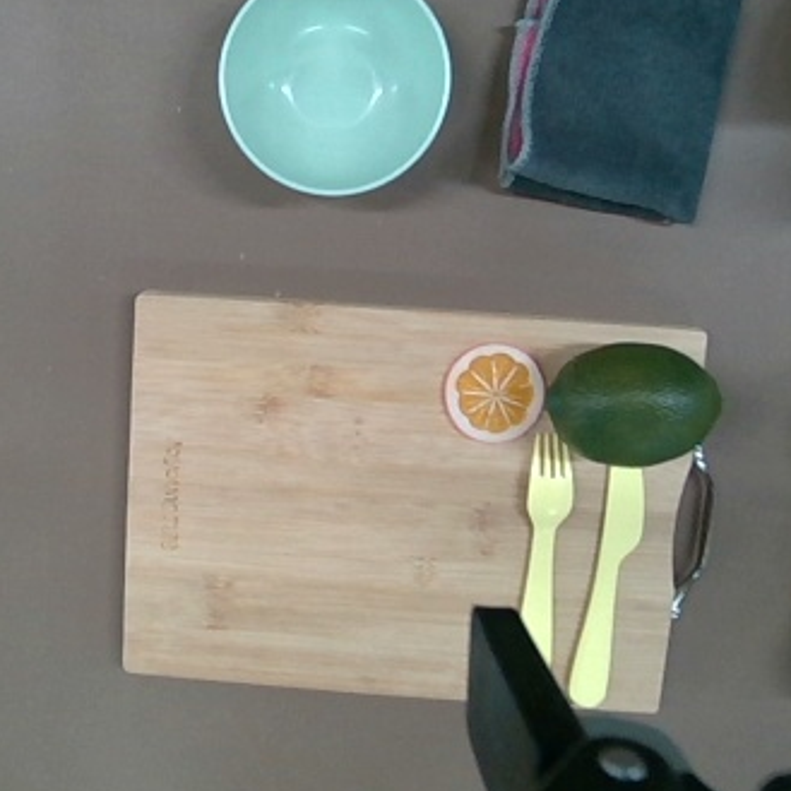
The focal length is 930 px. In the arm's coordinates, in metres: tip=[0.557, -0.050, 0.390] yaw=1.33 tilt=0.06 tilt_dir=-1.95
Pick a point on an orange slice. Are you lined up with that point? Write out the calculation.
Orange slice: at (491, 393)
Spot straight below the gripper: (281, 323)
Offset right in the image ≈ 0.120 m
Offset up in the image ≈ -0.041 m
Image right, in the arm's axes = (cos(yaw), sin(yaw)) = (cos(1.33), sin(1.33)) = (0.238, 0.971)
Image up, in the arm's axes = (-sin(yaw), cos(yaw)) = (-0.971, 0.238)
Move = offset right × image right + offset up × image up = 0.120 × (0.238, 0.971) + (-0.041) × (-0.971, 0.238) = (0.068, 0.107) m
Goal = tip + move = (0.557, -0.050) + (0.068, 0.107) = (0.625, 0.057) m
Distance to move = √(0.068² + 0.107²) = 0.127 m
Lined up (within 0.02 m)? 0.127 ≥ 0.02, so no
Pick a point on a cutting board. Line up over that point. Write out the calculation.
Cutting board: at (320, 532)
Spot straight below the gripper: (281, 323)
Offset right in the image ≈ 0.022 m
Offset up in the image ≈ -0.126 m
Image right, in the arm's axes = (cos(yaw), sin(yaw)) = (cos(1.33), sin(1.33)) = (0.238, 0.971)
Image up, in the arm's axes = (-sin(yaw), cos(yaw)) = (-0.971, 0.238)
Move = offset right × image right + offset up × image up = 0.022 × (0.238, 0.971) + (-0.126) × (-0.971, 0.238) = (0.128, -0.009) m
Goal = tip + move = (0.557, -0.050) + (0.128, -0.009) = (0.685, -0.059) m
Distance to move = √(0.128² + (-0.009)²) = 0.128 m
Lined up before moving (within 0.02 m)? 0.128 ≥ 0.02, so no
